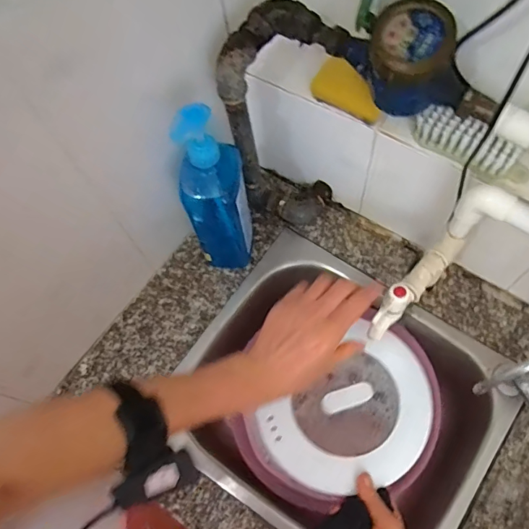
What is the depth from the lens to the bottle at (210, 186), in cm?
58.1
